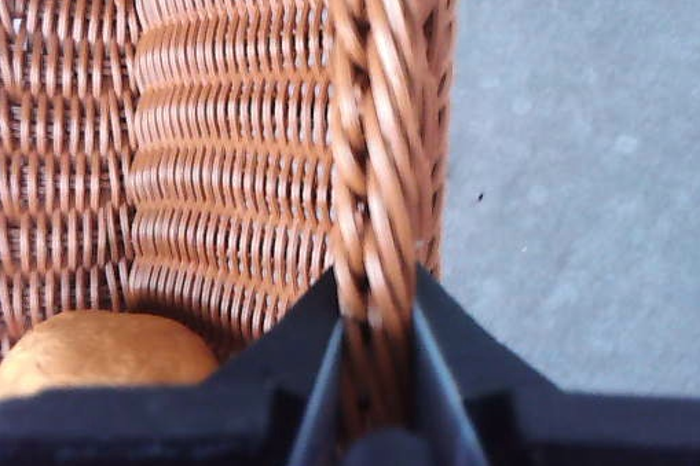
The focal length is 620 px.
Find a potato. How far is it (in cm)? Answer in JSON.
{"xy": [98, 352], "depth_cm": 19.4}
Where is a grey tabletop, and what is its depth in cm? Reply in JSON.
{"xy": [620, 98], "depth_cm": 34.8}
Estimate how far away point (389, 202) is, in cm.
10.9
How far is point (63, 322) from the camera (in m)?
0.21
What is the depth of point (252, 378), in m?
0.08
